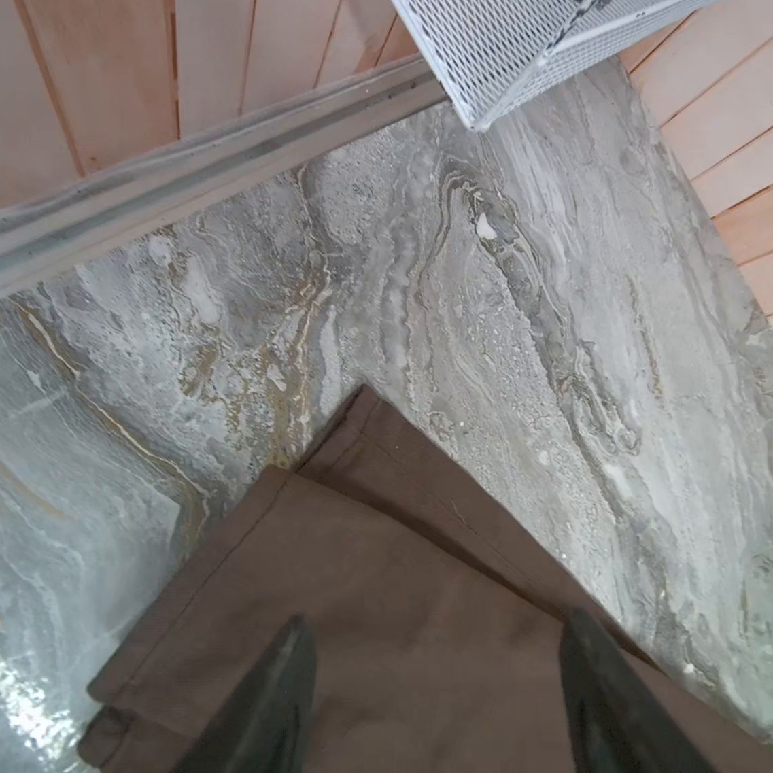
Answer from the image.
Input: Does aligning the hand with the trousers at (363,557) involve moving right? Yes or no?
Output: No
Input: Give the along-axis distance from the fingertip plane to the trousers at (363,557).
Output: 14 centimetres or so.
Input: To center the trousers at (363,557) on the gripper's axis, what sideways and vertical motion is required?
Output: It's 4 centimetres left and 13 centimetres down in the gripper's frame.
